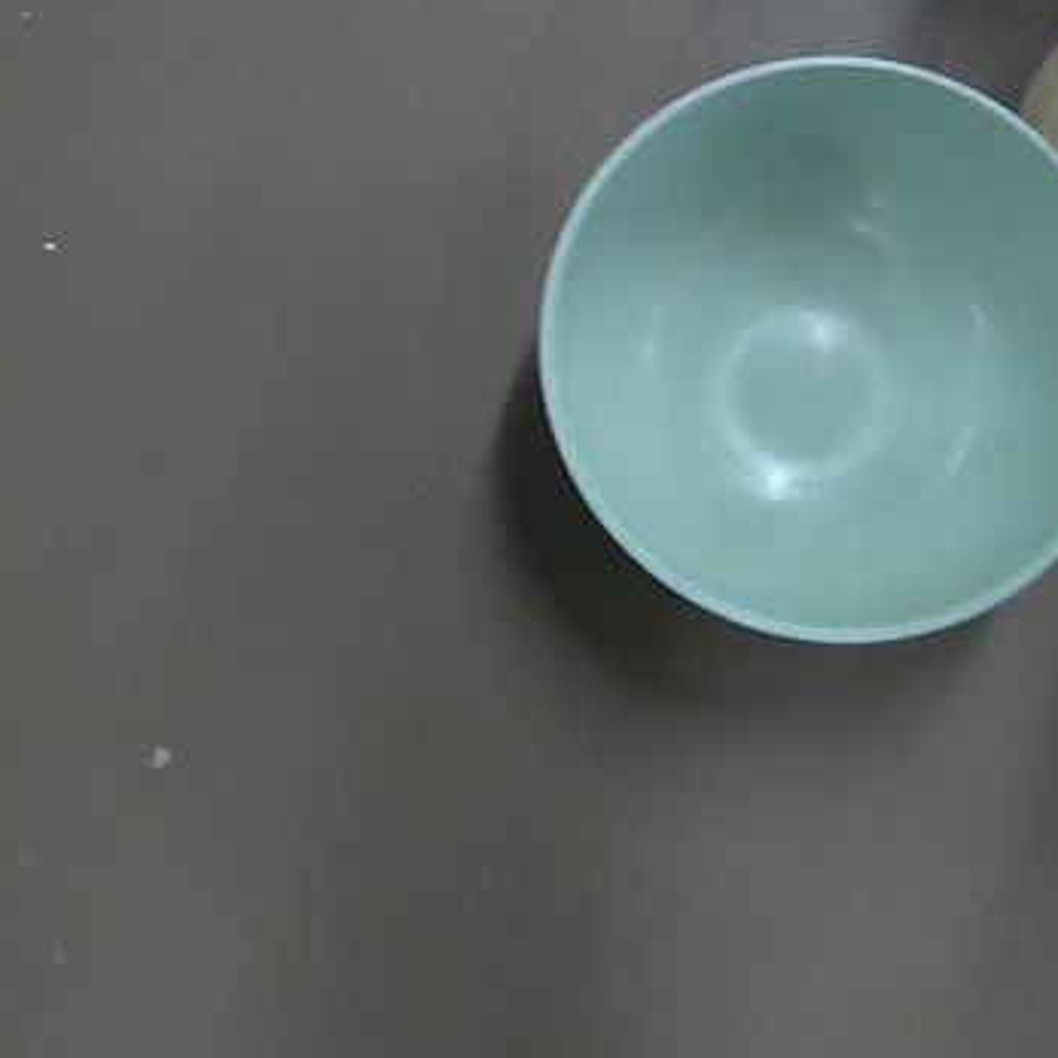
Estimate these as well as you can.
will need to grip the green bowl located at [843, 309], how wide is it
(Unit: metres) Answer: Just about 0.133 metres.
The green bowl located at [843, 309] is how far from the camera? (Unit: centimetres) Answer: The camera is 36.6 centimetres from the green bowl located at [843, 309].
